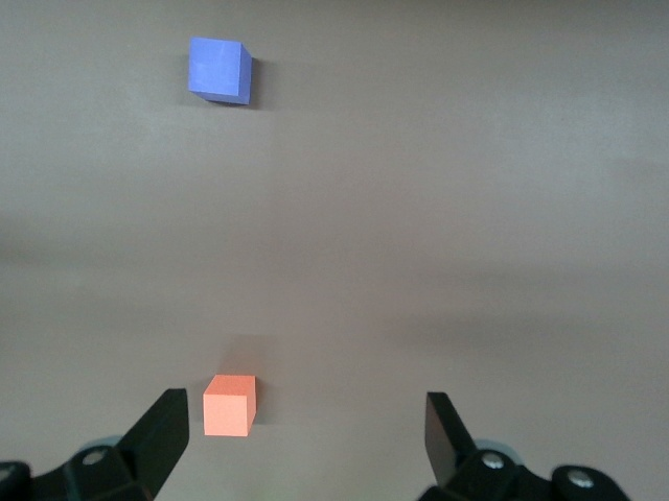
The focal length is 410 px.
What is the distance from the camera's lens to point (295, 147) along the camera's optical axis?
1.788ft

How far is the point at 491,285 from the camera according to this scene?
58.2 cm

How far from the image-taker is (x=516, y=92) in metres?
0.532

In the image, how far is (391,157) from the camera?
0.548 metres

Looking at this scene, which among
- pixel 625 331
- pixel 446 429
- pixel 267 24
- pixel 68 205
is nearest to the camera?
pixel 446 429

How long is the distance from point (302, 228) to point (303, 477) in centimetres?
40.1

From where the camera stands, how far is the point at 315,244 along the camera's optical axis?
0.570 metres

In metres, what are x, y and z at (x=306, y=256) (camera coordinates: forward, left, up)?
(0.573, 0.043, -0.006)

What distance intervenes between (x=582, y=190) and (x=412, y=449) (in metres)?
0.460

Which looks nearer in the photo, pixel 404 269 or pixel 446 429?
pixel 446 429

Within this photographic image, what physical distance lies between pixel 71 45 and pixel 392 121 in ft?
1.408

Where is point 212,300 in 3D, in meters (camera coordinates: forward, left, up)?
(0.585, 0.180, -0.069)

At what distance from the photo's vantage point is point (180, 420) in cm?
14.6

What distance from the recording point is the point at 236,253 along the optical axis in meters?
0.572

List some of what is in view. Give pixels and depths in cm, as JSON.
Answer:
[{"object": "orange block", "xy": [230, 405], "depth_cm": 55.4}, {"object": "purple block", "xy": [221, 70], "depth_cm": 47.2}]

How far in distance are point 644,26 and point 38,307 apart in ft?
3.001

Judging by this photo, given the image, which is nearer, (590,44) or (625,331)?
(590,44)

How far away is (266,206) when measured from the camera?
560mm
